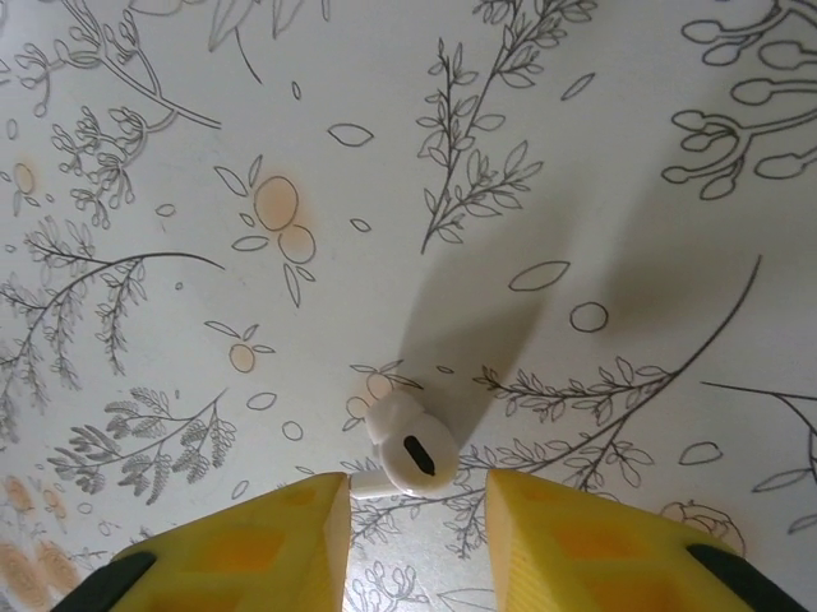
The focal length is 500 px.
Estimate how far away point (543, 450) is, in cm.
9.8
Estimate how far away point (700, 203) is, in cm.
7.5
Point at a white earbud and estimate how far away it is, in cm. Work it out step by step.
Position in the image: (415, 446)
Edges: (404, 392), (404, 492)
Span in pixels = 492 − 392 = 100 px
Physical span ≈ 2.0 cm
Distance from the camera = focal length × physical span / span in pixels = 500 × 2.0 / 100 = 10.0 cm
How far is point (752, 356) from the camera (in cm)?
7.8
